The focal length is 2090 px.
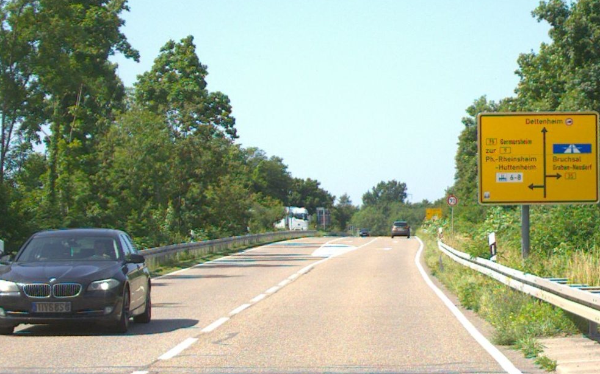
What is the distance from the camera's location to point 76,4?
7575cm

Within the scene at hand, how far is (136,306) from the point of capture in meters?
30.1

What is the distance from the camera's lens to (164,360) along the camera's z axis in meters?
22.1

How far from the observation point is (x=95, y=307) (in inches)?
1178

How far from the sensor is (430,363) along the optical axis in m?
21.9

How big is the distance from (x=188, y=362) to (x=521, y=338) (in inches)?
219

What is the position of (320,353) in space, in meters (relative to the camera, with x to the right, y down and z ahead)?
(0.23, 1.86, 23.42)

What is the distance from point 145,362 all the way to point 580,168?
3614cm

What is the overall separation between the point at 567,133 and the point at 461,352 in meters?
34.1

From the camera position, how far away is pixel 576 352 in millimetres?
22060

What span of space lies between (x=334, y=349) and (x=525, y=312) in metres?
5.45

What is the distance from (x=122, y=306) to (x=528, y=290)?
6431mm

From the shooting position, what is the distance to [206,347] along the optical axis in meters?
24.7

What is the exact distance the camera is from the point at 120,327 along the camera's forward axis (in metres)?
29.0

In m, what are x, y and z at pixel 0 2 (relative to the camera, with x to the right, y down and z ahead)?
(-10.65, -6.56, 75.40)

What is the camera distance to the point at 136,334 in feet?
89.6

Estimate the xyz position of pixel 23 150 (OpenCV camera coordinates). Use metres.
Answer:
(-9.85, -1.29, 75.08)
